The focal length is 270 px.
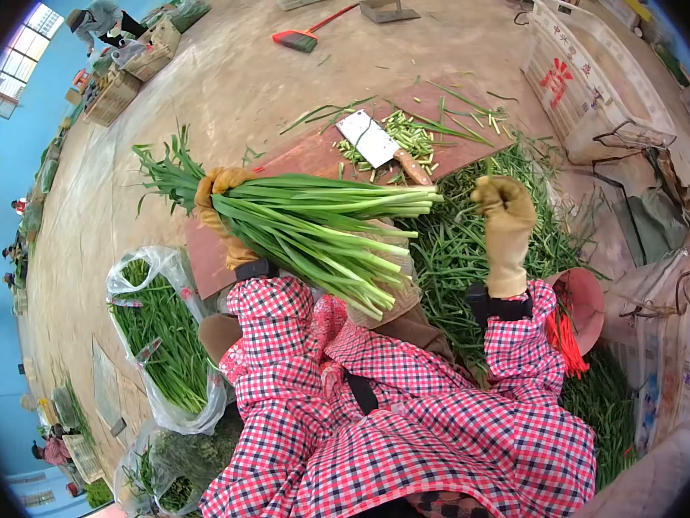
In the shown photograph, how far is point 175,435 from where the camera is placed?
0.637 metres

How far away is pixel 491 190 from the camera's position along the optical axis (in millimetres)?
283

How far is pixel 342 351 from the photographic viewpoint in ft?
1.560

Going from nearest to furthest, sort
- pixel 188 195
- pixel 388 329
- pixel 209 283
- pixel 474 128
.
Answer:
pixel 188 195 < pixel 388 329 < pixel 474 128 < pixel 209 283

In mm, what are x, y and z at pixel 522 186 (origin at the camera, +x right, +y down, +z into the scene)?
(216, -90, 261)

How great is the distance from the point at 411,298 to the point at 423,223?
1.060 feet

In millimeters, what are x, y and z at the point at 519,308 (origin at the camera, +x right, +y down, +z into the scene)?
(232, 65, 294)

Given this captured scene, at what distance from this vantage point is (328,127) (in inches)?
23.94

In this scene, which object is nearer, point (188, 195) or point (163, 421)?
point (188, 195)

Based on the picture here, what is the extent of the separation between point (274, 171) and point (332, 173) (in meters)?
0.155

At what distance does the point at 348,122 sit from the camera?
1.949 feet

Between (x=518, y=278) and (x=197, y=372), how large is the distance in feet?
3.021

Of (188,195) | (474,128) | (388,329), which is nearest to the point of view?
(188,195)

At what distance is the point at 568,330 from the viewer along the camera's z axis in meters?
0.636

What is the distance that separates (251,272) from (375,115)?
1.622 ft

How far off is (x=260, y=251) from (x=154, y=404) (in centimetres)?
73.6

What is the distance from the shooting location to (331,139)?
600 millimetres

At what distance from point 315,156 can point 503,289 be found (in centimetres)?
50.2

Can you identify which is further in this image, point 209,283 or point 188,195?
point 209,283

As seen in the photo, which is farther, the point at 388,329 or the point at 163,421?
the point at 163,421

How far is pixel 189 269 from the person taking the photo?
741 millimetres

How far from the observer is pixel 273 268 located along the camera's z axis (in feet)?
1.147

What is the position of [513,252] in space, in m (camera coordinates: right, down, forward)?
(0.206, -0.009, 0.277)
